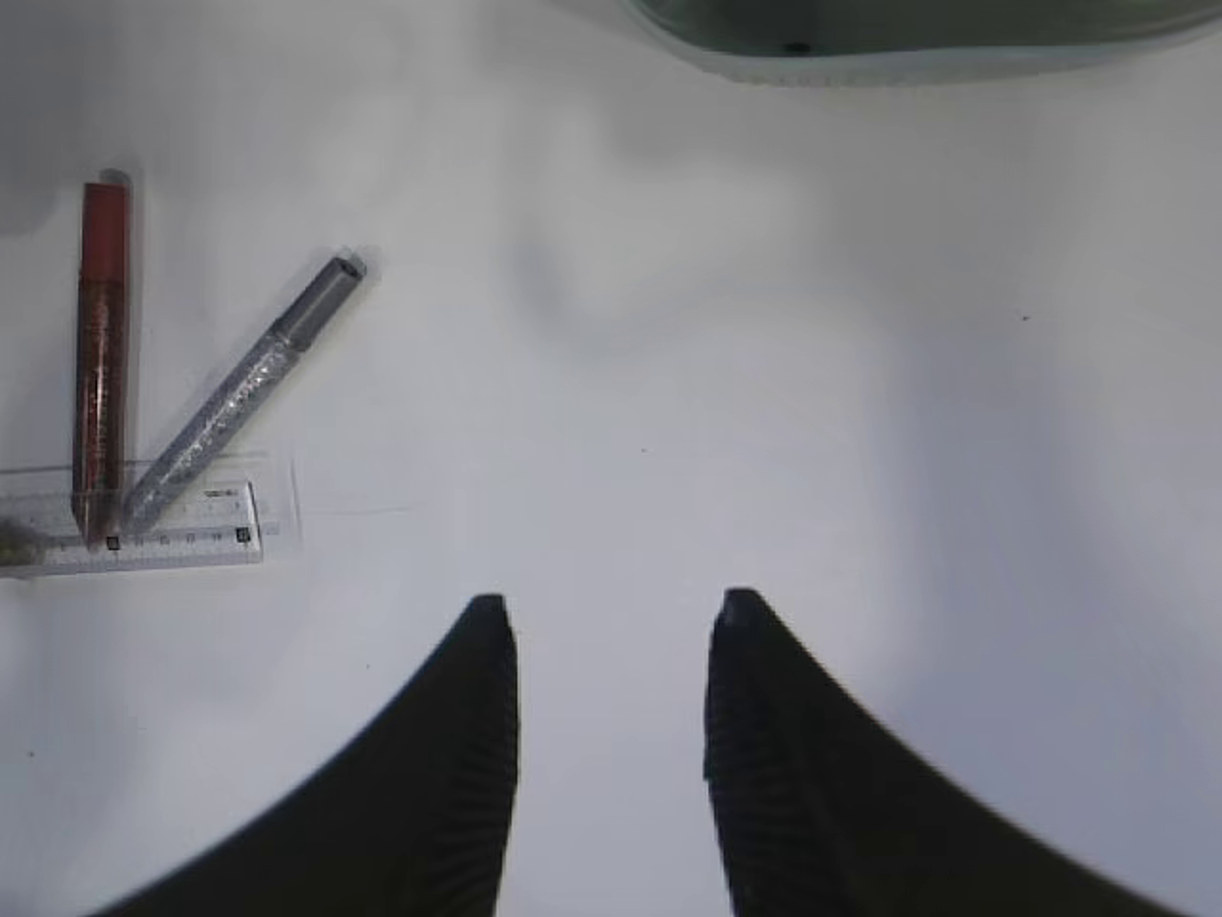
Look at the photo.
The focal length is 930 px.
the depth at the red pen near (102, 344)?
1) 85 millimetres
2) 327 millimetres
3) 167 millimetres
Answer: 2) 327 millimetres
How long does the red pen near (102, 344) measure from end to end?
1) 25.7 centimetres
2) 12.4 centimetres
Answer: 2) 12.4 centimetres
